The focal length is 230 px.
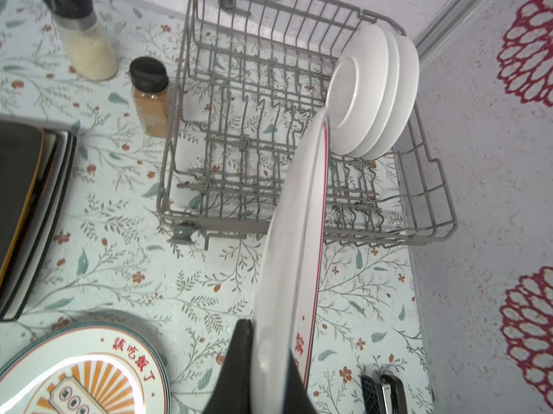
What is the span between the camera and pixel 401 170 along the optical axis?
1.638 ft

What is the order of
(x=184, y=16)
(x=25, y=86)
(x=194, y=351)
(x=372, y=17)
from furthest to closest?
(x=372, y=17), (x=184, y=16), (x=25, y=86), (x=194, y=351)

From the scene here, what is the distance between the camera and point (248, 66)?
18.08 inches

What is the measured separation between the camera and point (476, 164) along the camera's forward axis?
1.386ft

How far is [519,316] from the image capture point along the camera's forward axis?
0.347 metres

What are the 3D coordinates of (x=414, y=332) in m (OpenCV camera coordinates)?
(0.222, 0.191, 0.399)

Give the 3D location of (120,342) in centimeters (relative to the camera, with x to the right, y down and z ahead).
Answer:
(-17.8, 14.4, 25.5)

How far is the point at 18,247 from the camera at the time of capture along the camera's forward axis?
0.726ft

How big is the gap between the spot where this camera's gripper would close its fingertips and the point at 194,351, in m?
0.246

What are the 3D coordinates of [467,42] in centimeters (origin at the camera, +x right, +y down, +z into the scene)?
(36.3, -29.5, 46.6)

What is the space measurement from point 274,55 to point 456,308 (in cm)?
55.9

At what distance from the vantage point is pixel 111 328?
10.00 inches

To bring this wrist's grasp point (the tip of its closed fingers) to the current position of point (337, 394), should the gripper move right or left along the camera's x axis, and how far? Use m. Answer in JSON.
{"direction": "right", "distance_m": 0.090}

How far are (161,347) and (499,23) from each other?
2.304 feet

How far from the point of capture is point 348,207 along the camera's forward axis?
431mm

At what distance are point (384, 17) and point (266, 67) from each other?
0.877 feet

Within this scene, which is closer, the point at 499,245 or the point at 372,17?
the point at 499,245

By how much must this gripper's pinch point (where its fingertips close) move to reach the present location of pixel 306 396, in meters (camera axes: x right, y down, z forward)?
(0.016, -0.003, -0.034)

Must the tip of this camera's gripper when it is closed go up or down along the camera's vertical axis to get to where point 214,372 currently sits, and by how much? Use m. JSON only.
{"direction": "down", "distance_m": 0.144}

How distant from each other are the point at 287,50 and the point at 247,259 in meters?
0.433

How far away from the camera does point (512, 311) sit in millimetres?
354

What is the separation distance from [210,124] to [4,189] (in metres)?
0.267

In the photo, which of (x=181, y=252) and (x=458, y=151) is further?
(x=458, y=151)

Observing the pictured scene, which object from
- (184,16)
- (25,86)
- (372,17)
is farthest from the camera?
(372,17)

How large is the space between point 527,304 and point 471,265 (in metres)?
0.077

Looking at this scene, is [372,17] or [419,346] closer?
[419,346]

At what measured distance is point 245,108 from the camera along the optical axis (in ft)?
1.280
